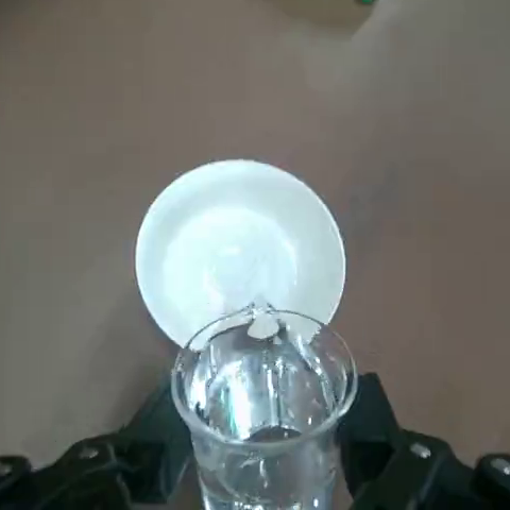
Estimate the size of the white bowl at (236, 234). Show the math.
Actual size ≈ 11.7 cm
Edges: (136, 264), (338, 231)
Size in the image = √((338 - 136)² + (264 - 231)²) = 205 px
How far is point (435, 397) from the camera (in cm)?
29.6
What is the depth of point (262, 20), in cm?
32.8
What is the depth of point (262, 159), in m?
0.300
